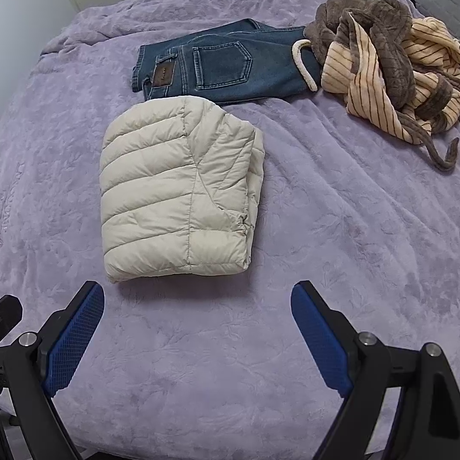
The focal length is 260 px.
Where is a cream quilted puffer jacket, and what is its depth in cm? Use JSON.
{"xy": [180, 179], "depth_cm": 35.5}
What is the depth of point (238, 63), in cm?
51.7
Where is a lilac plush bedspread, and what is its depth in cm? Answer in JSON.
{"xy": [194, 371], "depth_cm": 32.5}
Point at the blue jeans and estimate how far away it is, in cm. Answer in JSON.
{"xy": [237, 62], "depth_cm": 51.7}
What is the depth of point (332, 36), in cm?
42.5
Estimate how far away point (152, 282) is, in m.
0.40
